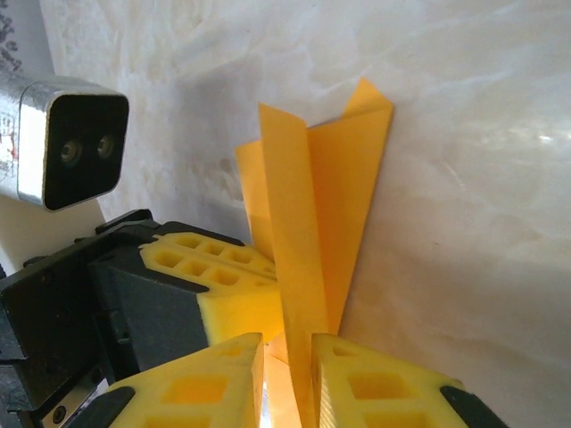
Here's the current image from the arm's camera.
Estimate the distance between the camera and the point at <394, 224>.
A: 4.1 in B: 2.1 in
A: 4.1 in
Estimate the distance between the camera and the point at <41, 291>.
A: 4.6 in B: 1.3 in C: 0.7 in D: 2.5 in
A: 4.6 in
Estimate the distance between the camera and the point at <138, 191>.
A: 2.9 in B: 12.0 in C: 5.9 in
B: 12.0 in
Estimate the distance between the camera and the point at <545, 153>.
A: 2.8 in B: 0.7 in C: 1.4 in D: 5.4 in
A: 2.8 in
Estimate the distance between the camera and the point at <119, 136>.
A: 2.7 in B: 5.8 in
B: 5.8 in
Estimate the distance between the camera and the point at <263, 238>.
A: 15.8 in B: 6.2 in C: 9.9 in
B: 6.2 in
